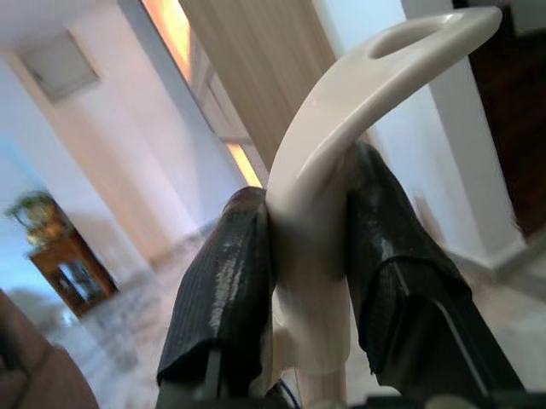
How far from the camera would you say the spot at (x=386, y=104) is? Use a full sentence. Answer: In this image, the depth of the spot at (x=386, y=104) is roughly 0.063 m.
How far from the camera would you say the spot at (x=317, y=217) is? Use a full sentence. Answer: In this image, the depth of the spot at (x=317, y=217) is roughly 0.074 m.
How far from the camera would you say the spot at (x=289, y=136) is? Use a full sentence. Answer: In this image, the depth of the spot at (x=289, y=136) is roughly 0.080 m.
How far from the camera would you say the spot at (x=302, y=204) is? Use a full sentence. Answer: In this image, the depth of the spot at (x=302, y=204) is roughly 0.072 m.
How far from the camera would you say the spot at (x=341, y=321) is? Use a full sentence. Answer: In this image, the depth of the spot at (x=341, y=321) is roughly 0.098 m.
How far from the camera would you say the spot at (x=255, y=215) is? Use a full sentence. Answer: In this image, the depth of the spot at (x=255, y=215) is roughly 0.073 m.
